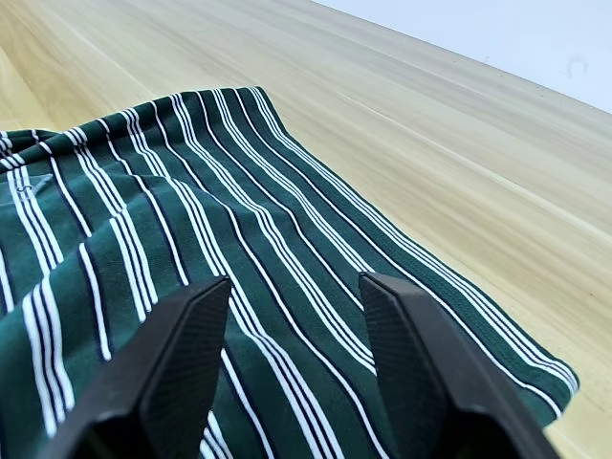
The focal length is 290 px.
(1) i need the depth for the surface at column 15, row 138
Options: 31.1 cm | 11.3 cm | 18.7 cm | 51.6 cm
Solution: 18.7 cm
(2) Is the surface at column 557, row 51 nearer to the camera than the surface at column 206, row 297, or the other way round?
Options: the surface at column 206, row 297 | the surface at column 557, row 51
Solution: the surface at column 206, row 297
(3) Determine whether the surface at column 222, row 403 or the surface at column 529, row 128 is closer to the camera.
Options: the surface at column 222, row 403 | the surface at column 529, row 128
Solution: the surface at column 222, row 403
(4) Depth of the surface at column 311, row 35 from the viewer?
Options: 85.1 cm | 163.1 cm | 23.2 cm | 44.4 cm
Solution: 44.4 cm
(5) How far is the surface at column 503, row 234 from where the picture was taken?
Options: 10.6 cm | 20.4 cm
Solution: 20.4 cm
(6) Please compute the straight-line distance between the surface at column 503, row 234 and the surface at column 222, row 403.
Options: 78.2 cm | 40.2 cm | 20.6 cm
Solution: 20.6 cm
(7) Straight-line distance, the surface at column 529, row 128 to the surface at column 206, row 297?
Options: 41.2 cm | 74.9 cm
Solution: 41.2 cm
